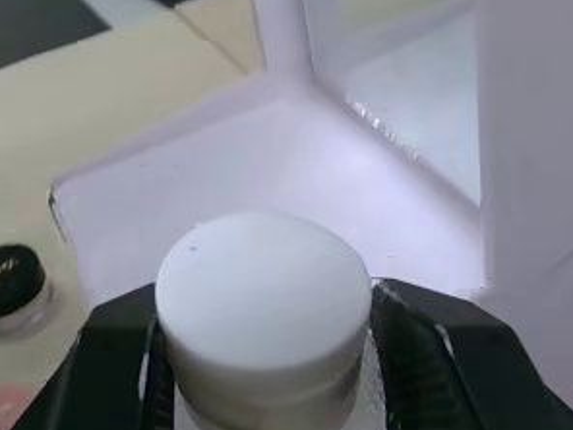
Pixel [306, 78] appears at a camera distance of 350 mm.
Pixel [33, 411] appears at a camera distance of 68 mm.
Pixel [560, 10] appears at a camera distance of 186 mm.
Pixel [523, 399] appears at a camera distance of 69 mm.
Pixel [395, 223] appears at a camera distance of 268 mm.
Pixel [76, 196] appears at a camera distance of 315 mm.
